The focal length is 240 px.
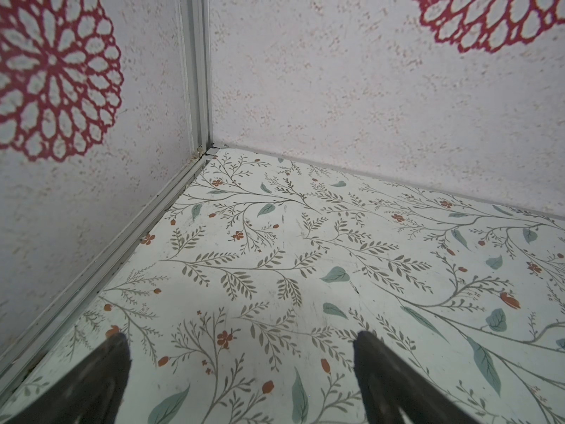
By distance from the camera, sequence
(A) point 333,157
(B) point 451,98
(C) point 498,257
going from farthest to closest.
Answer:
(A) point 333,157, (B) point 451,98, (C) point 498,257

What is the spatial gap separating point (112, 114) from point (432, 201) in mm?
450

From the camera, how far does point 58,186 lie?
0.679ft

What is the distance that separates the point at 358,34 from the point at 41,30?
1.207 feet

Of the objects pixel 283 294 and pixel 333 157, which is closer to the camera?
pixel 283 294

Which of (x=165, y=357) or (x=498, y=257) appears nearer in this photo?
(x=165, y=357)

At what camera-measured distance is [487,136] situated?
405 millimetres

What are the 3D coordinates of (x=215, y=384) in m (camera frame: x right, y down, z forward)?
(-0.052, 0.124, 0.177)

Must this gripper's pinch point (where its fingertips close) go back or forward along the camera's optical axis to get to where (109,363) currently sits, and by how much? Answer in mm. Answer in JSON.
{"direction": "back", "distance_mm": 21}

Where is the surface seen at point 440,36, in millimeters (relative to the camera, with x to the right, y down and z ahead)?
(202, -213, 345)

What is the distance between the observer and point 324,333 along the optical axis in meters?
0.221

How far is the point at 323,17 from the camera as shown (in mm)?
345

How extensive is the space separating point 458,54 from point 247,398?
1.473ft

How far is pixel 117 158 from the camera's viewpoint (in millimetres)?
276

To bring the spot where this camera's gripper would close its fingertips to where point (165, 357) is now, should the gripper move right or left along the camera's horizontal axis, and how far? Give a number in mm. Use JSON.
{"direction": "left", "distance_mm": 80}

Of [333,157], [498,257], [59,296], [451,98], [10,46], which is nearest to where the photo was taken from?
[10,46]

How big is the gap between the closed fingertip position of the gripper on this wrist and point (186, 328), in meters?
0.137

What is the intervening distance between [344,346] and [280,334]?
0.055 m

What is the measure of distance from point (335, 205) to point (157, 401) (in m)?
0.289

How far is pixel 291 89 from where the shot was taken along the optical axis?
40.7 centimetres

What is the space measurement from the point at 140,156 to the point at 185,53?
0.179m

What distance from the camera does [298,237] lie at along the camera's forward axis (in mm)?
299

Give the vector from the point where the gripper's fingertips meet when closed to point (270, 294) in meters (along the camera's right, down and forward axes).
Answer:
(0.002, 0.027, 0.145)

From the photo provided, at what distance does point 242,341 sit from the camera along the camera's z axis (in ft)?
0.664

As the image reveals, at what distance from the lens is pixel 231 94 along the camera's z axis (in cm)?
42.7

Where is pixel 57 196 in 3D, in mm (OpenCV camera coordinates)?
(-230, -15, 209)

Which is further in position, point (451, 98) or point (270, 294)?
point (451, 98)
